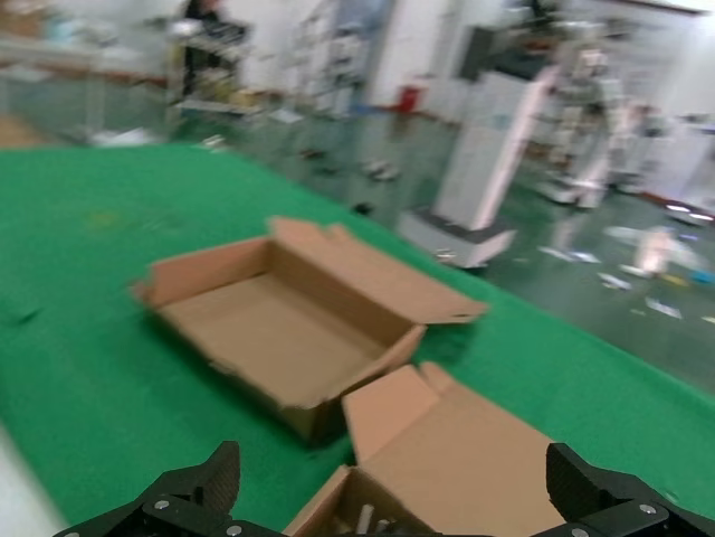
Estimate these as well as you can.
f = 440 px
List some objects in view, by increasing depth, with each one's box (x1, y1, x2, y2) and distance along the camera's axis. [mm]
1. open cardboard box: [285, 364, 564, 537]; 362 mm
2. open cardboard box: [136, 218, 485, 441]; 548 mm
3. white robot base: [398, 208, 516, 268]; 2525 mm
4. white robot base: [535, 180, 607, 209]; 5101 mm
5. red bucket: [397, 85, 423, 114]; 6233 mm

